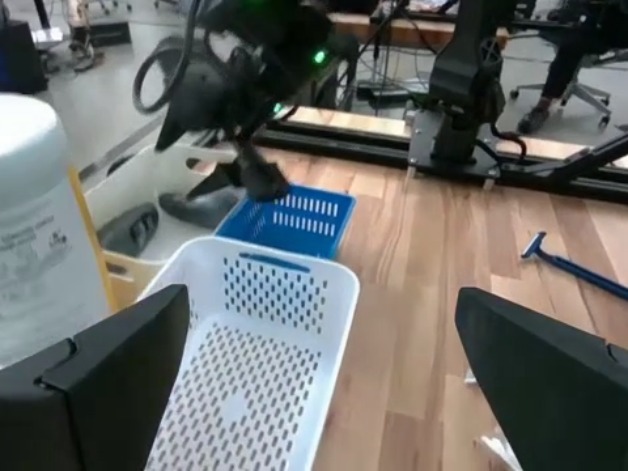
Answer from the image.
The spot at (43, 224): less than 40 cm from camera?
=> yes
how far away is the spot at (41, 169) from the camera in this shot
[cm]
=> 22.2 cm
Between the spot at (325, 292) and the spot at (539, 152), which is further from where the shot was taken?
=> the spot at (539, 152)
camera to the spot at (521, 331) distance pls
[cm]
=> 8.4 cm
